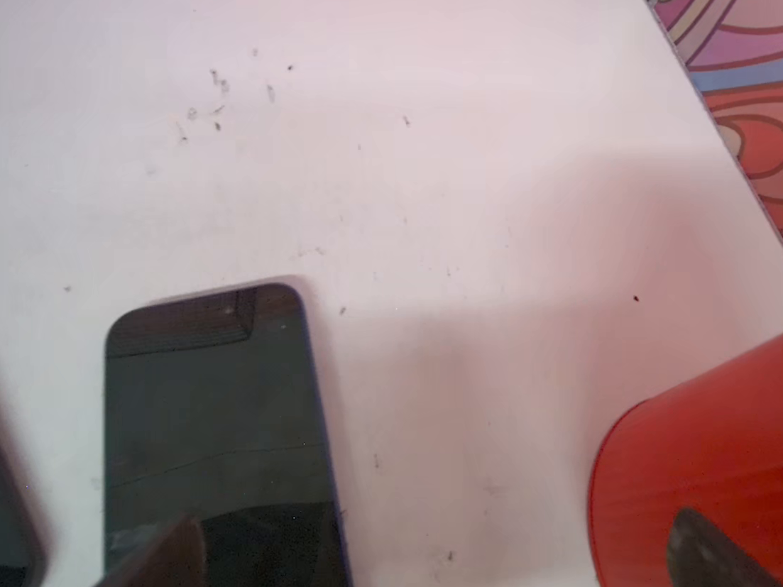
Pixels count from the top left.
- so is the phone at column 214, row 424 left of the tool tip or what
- yes
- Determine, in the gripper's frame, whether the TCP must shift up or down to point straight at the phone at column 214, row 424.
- down
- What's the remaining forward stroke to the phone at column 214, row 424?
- about 0.07 m
